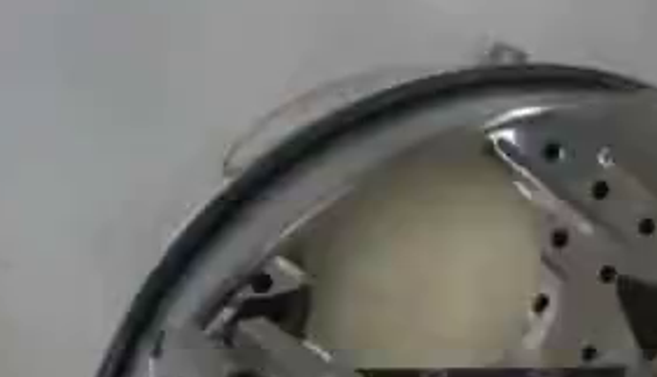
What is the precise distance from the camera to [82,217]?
38.8cm

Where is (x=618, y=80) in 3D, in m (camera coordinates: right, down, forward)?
(0.076, -0.028, 0.189)

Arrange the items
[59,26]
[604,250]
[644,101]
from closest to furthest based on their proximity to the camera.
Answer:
1. [644,101]
2. [604,250]
3. [59,26]

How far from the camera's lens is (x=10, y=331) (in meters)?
0.39

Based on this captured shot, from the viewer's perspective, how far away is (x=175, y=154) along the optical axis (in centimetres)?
38.8

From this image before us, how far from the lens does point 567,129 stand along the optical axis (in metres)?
0.26

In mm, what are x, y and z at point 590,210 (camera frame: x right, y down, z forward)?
(94, 8, 265)

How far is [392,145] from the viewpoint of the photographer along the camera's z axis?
191 millimetres

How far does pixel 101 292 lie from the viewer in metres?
0.40

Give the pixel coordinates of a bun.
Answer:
(418, 292)

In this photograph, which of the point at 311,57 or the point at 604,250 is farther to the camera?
the point at 311,57

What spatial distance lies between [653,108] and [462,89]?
0.166 ft

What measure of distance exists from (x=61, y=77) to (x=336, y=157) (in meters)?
0.22

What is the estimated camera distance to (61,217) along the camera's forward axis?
1.267ft

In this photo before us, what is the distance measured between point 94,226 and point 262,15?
0.13m

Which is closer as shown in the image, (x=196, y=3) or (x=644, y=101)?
(x=644, y=101)

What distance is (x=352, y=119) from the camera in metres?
0.22

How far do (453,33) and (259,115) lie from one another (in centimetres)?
11.0
